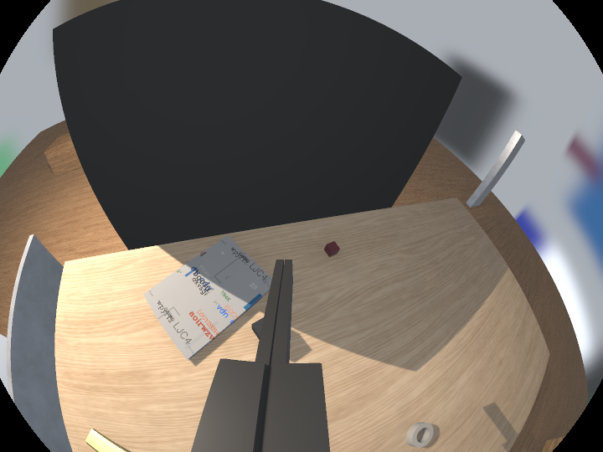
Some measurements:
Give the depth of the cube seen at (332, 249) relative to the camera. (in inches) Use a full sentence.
The camera sees the cube seen at (332, 249) at a depth of 17.0 inches.
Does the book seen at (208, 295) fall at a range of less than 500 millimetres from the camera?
yes
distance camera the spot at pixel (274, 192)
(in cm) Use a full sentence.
From where the picture was taken, the spot at pixel (274, 192) is about 78.9 centimetres away.
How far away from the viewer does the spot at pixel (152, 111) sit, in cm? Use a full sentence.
The spot at pixel (152, 111) appears at a camera distance of 38.8 centimetres.
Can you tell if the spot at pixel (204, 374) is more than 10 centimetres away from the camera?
yes
